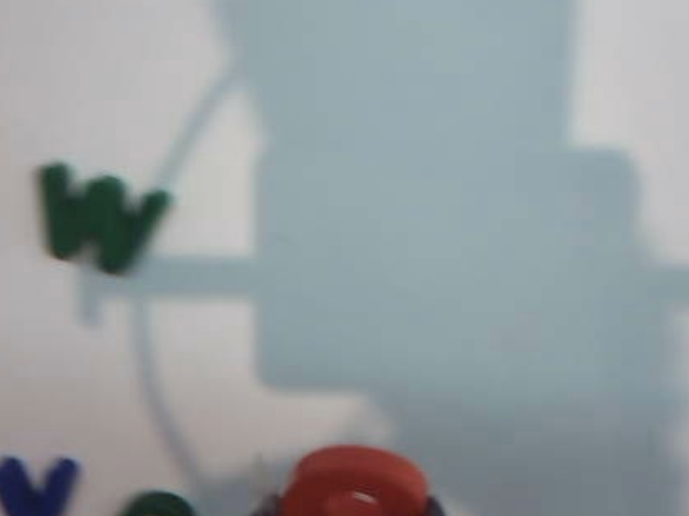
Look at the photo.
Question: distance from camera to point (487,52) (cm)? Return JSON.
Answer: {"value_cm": 17.9}

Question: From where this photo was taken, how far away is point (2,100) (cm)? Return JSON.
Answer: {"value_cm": 19.8}

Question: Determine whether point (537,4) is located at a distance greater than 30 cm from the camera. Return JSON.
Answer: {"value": false}

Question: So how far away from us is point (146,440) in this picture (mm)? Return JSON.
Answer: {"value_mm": 216}

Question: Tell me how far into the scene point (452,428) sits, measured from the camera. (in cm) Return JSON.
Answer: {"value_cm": 20.4}

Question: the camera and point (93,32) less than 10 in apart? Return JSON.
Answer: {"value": true}

